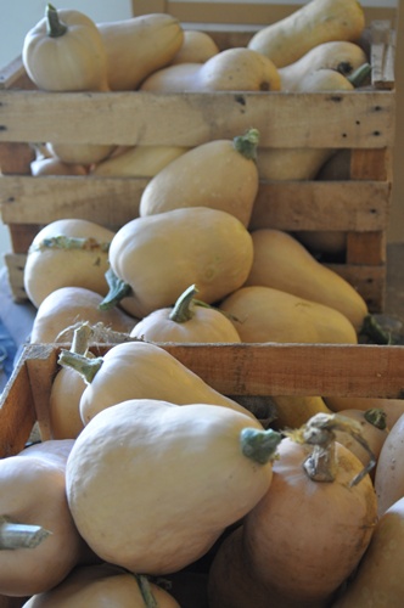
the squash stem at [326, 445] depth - 40.1 inches
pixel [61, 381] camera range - 49.3 inches
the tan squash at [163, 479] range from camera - 39.3 inches
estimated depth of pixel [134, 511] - 39.4 inches
